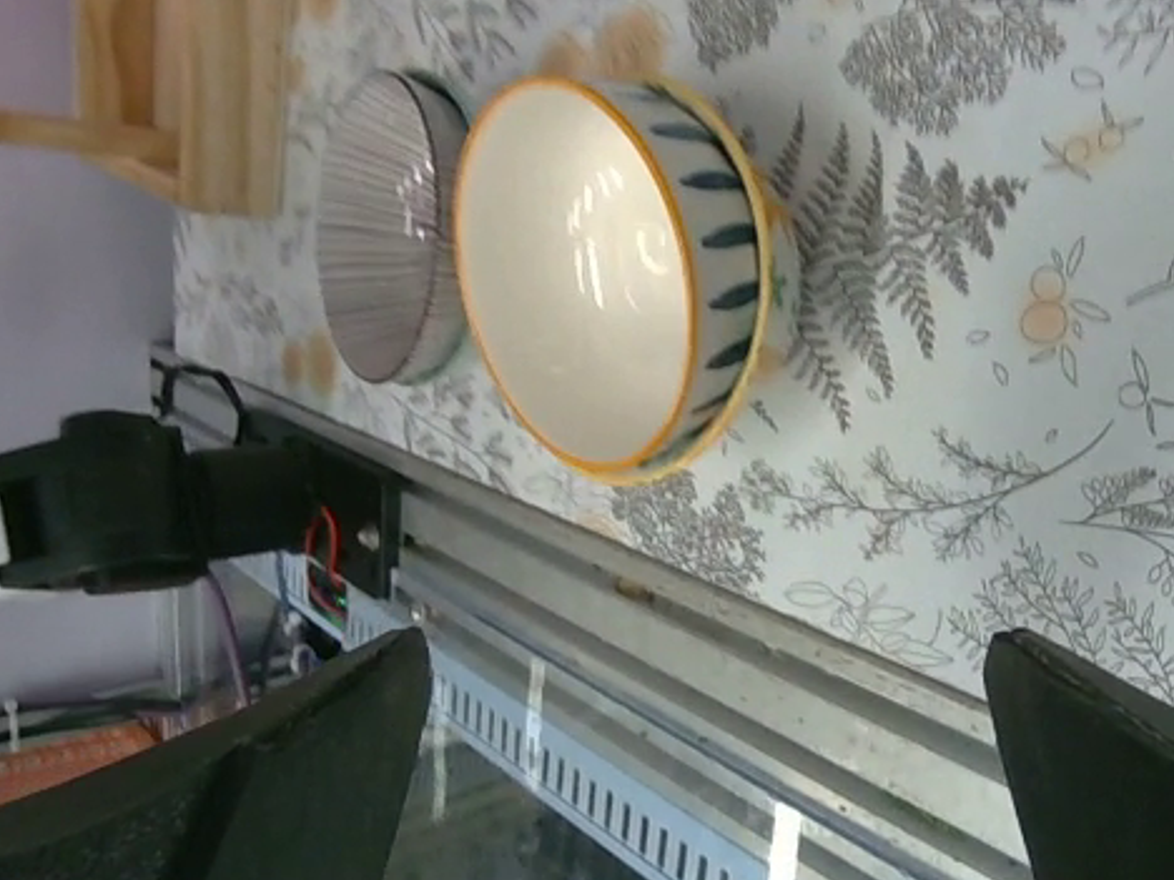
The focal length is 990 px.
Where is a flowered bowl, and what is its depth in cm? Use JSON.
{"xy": [628, 251], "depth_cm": 30.8}
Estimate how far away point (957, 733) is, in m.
0.289
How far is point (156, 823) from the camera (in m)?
0.077
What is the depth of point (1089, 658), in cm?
10.9
